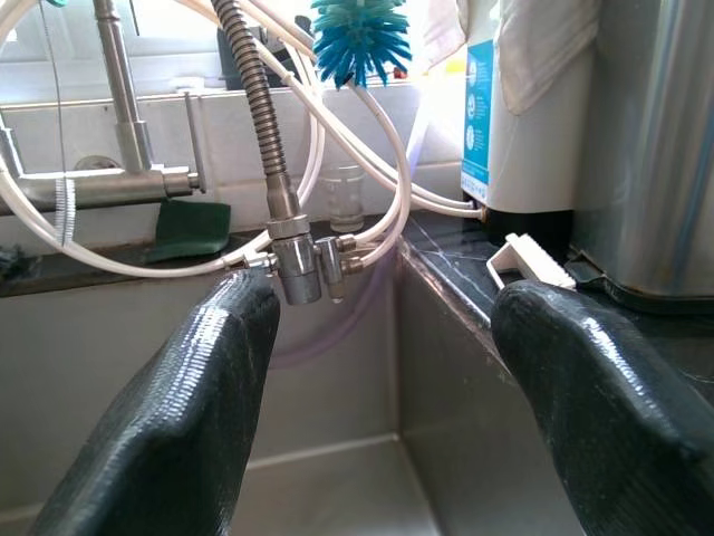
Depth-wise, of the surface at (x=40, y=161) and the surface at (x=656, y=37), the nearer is the surface at (x=656, y=37).
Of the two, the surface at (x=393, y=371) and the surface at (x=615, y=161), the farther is the surface at (x=393, y=371).
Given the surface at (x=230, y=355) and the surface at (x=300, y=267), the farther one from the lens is the surface at (x=300, y=267).
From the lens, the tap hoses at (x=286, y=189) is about 0.25 meters away.
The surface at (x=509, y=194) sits 0.33 meters from the camera.
